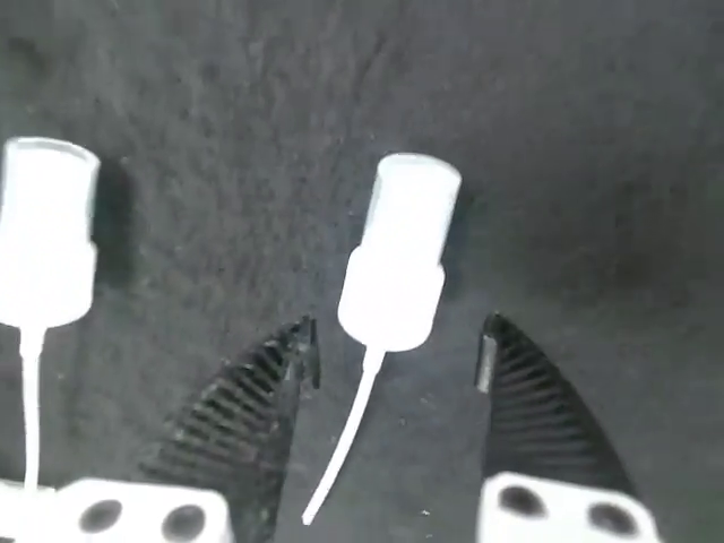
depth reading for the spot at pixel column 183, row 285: 150mm.
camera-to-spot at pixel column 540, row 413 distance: 98mm.
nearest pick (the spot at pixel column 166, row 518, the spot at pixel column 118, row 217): The spot at pixel column 166, row 518.
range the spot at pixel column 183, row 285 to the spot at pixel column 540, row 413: 104mm.
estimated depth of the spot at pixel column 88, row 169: 128mm.
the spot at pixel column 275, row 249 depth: 141mm.
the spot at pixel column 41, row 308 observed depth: 136mm.
